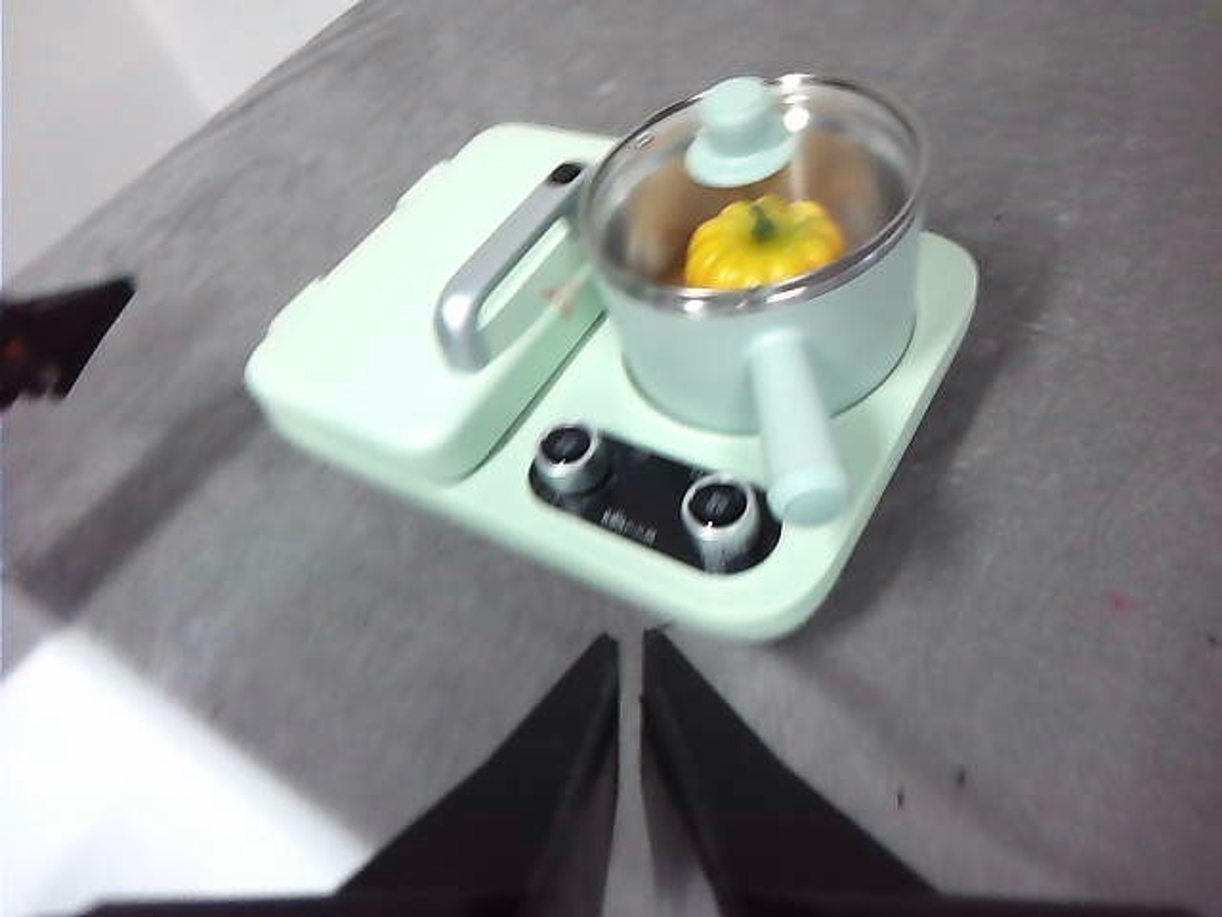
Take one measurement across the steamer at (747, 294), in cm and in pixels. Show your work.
True span ≈ 15.2 cm
Edge pixels: (596, 281), (914, 309)
Span in the image = sqrt((914 - 596)^2 + (309 - 281)^2) = 319 px
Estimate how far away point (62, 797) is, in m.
0.45
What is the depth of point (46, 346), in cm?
47.5
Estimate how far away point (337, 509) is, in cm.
52.8
